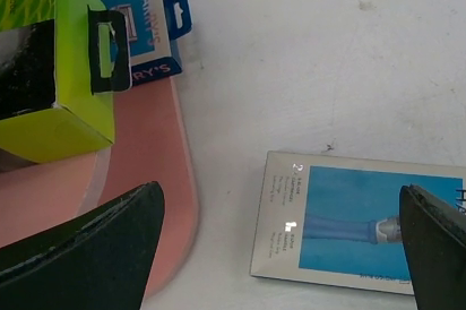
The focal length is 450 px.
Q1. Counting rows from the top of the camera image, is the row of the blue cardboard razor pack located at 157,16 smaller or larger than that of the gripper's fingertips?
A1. smaller

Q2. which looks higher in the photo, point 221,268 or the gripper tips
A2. the gripper tips

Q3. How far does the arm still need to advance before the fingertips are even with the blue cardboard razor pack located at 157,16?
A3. 11.4 in

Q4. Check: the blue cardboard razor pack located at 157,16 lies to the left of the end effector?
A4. yes

